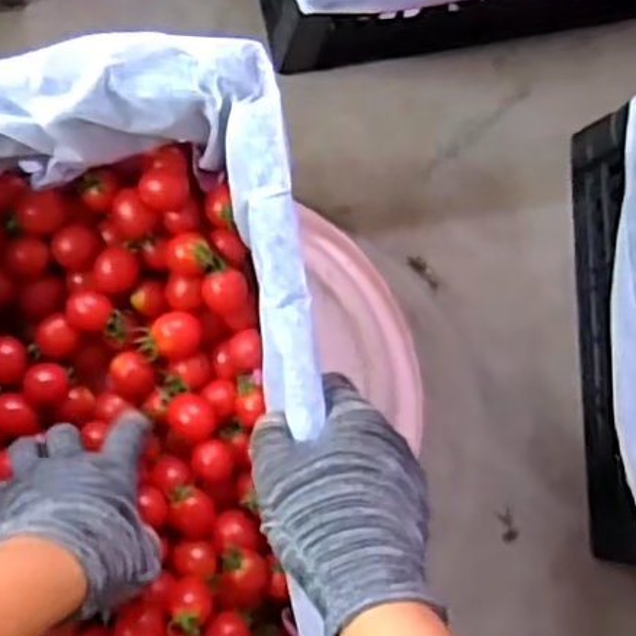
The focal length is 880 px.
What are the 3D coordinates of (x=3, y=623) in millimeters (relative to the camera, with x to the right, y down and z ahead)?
(-122, 118, 331)

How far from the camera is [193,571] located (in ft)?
1.662

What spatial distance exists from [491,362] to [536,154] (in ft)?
0.601

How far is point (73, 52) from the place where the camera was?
43.5 centimetres

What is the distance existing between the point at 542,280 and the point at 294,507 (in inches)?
17.24

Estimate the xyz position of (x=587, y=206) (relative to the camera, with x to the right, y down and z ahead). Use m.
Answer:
(0.223, -0.095, 0.780)

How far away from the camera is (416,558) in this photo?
0.405m

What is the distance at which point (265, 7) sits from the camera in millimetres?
743

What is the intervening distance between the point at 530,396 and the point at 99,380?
37.6 cm

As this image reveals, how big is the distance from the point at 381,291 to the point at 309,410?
12.96 inches

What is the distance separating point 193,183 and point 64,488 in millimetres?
199

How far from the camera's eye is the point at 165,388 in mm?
532

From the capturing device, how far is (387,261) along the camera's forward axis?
75.3cm

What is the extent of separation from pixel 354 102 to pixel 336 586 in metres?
0.482

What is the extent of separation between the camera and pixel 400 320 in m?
0.744

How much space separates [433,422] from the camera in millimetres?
741

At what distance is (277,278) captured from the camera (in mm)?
433

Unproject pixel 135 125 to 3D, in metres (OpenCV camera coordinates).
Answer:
(-0.096, -0.101, 0.451)
